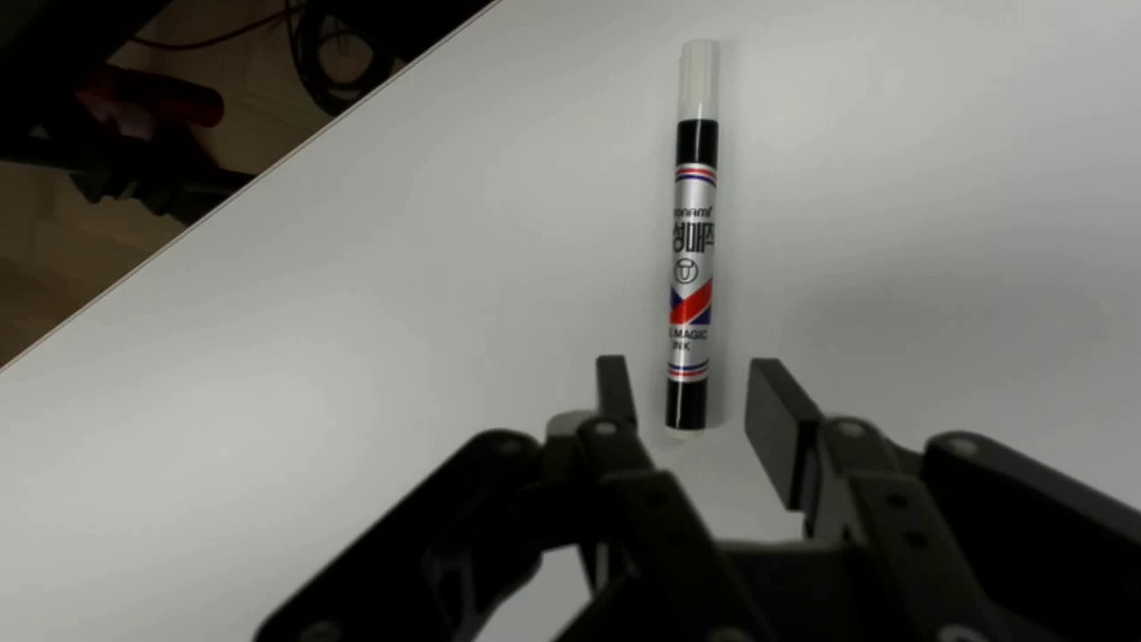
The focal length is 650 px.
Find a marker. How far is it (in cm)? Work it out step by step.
Location: (691, 241)
Endpoints: (686, 430), (701, 41)
Apparent span = √((701 − 686)² + (430 − 41)²) = 389 px
Actual span ≈ 14.6 cm
Depth = focal length × actual span / apparent span = 650 × 14.6 / 389 = 24.4 cm
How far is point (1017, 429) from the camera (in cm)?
24.0
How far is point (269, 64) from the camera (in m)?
1.073
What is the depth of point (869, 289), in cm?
24.5
